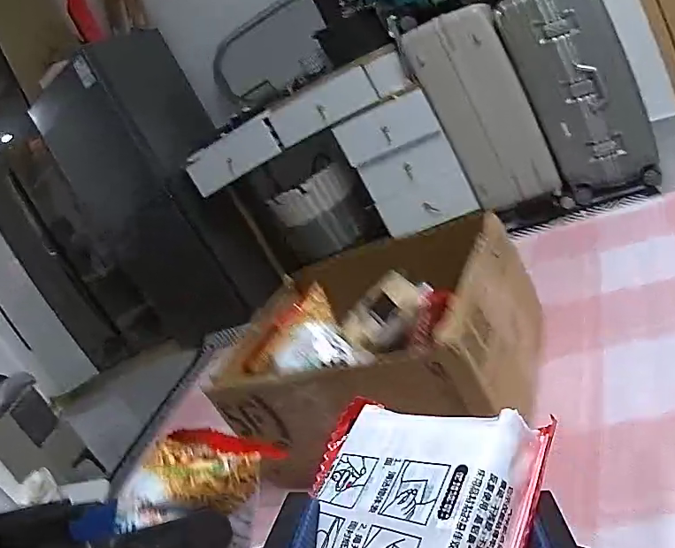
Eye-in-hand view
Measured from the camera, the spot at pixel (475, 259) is 34.7 cm away.
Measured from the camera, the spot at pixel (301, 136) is 235.1 cm away.
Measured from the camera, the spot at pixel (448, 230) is 45.8 cm away.
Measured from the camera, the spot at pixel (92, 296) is 354.4 cm away.
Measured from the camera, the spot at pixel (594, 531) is 24.5 cm away.
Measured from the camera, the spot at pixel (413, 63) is 202.3 cm away.
